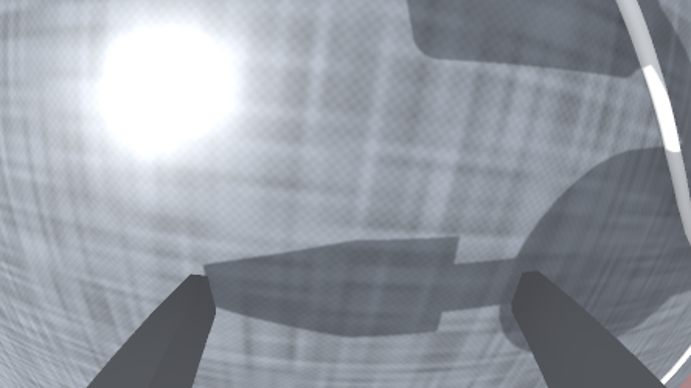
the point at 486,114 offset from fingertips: right by 2.8 centimetres, up by 5.1 centimetres and forward by 0.6 centimetres
